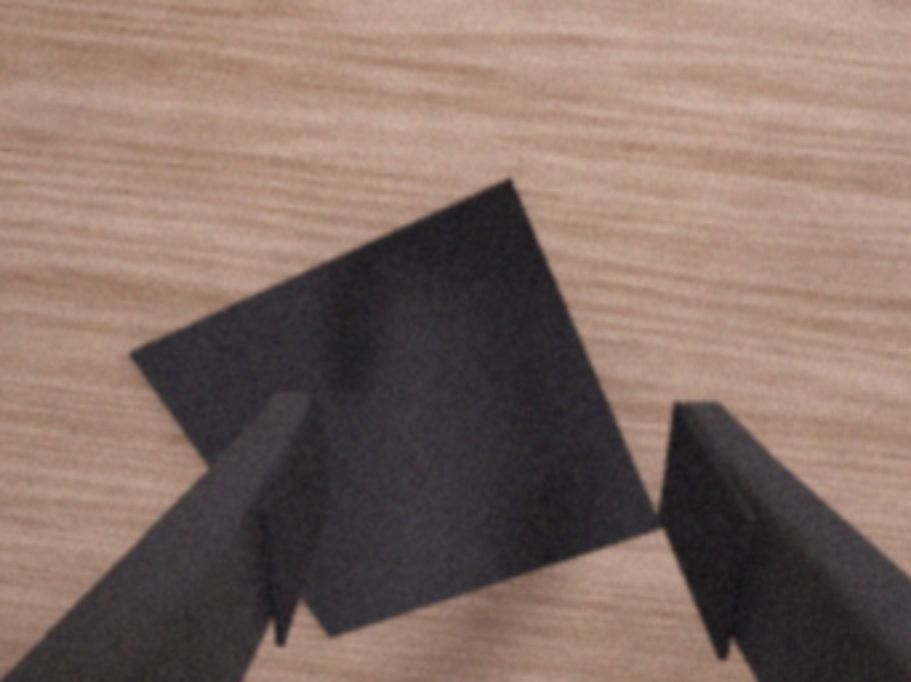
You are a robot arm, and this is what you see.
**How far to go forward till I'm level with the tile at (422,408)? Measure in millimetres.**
approximately 20mm

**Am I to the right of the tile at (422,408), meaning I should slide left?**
yes

